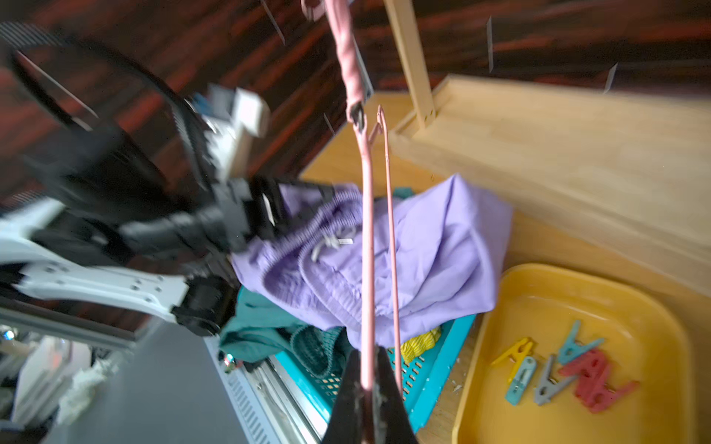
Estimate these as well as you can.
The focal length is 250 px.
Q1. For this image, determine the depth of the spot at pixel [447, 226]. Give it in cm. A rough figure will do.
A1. 27

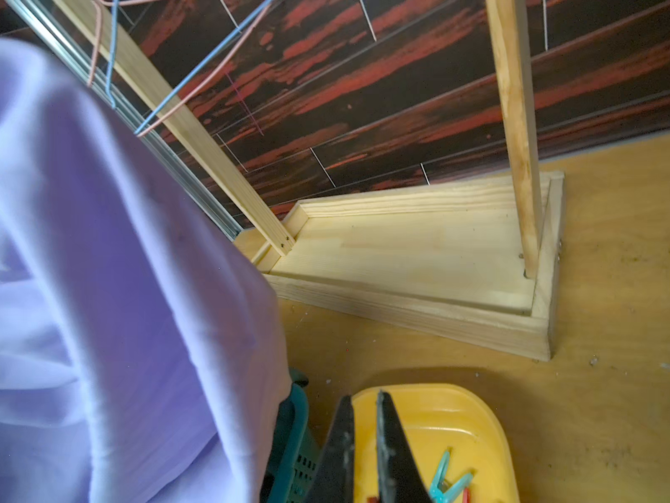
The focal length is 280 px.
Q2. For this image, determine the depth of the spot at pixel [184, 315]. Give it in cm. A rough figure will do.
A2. 12

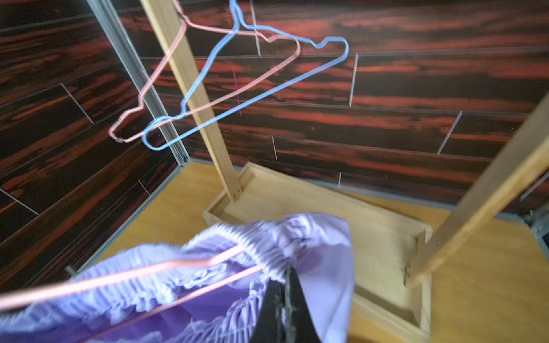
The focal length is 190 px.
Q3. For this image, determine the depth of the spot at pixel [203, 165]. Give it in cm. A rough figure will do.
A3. 81

